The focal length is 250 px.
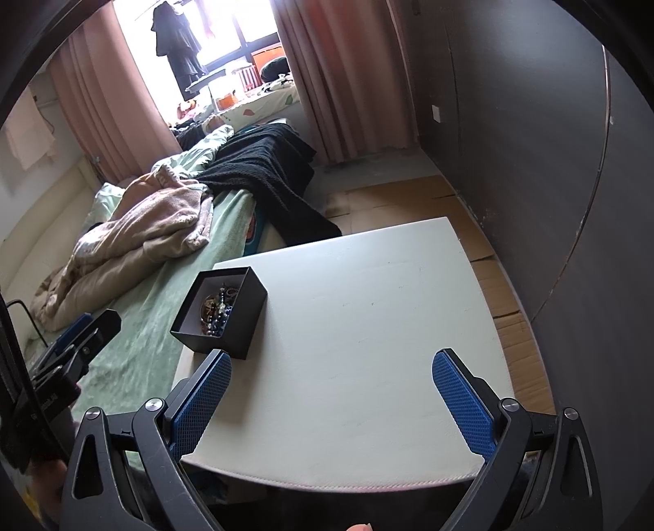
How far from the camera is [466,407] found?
73 millimetres

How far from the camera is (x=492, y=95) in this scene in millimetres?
488

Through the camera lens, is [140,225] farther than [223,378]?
Yes

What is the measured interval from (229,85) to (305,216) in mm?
1891

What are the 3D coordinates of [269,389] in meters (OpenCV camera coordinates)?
(-0.071, 0.126, 0.270)

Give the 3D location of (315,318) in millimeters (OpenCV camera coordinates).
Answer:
(-19, 49, 320)

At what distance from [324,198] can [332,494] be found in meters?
1.364

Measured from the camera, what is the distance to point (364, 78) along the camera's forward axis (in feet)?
3.666

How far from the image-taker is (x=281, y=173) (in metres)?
0.981

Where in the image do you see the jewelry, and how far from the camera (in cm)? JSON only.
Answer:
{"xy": [218, 311], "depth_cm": 33.1}

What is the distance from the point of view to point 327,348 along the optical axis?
0.287m

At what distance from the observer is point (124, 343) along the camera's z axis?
390 mm

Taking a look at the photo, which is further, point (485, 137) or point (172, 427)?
point (485, 137)

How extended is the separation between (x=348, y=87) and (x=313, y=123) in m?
0.320

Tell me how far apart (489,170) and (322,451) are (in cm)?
93.4

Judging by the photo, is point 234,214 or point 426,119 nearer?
point 234,214

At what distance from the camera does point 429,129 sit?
1.177 metres

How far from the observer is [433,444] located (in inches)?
7.22
